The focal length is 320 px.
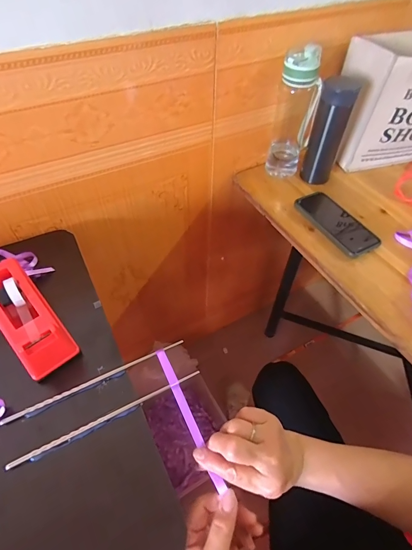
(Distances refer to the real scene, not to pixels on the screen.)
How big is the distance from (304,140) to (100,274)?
1.755ft

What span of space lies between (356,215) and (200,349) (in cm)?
78.2

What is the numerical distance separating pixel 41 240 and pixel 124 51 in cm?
31.8

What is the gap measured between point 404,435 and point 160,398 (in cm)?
104.3

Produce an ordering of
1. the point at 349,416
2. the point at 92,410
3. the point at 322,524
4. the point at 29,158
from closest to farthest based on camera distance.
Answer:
the point at 92,410 → the point at 29,158 → the point at 322,524 → the point at 349,416

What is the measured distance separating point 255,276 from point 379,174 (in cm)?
56.9

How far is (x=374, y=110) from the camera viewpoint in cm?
62.6

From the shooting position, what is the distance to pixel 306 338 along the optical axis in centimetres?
146.3

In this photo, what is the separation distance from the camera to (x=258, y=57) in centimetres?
56.9

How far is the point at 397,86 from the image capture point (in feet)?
1.929

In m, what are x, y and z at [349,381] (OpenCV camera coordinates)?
(0.646, 0.482, 1.446)

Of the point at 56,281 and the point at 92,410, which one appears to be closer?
the point at 92,410

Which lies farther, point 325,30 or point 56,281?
point 325,30

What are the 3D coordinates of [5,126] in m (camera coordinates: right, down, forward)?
(-0.278, -0.205, 0.444)

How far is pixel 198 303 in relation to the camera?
3.539 ft

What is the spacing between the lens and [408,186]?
658 mm

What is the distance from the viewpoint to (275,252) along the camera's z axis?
1.150m

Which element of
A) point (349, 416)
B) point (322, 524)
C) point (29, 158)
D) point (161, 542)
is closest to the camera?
point (161, 542)

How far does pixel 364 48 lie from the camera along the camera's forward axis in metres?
0.593

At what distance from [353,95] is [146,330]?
32.32 inches

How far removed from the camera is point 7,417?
0.367 meters

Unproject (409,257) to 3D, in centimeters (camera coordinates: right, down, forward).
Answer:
(36.0, -3.1, 56.6)
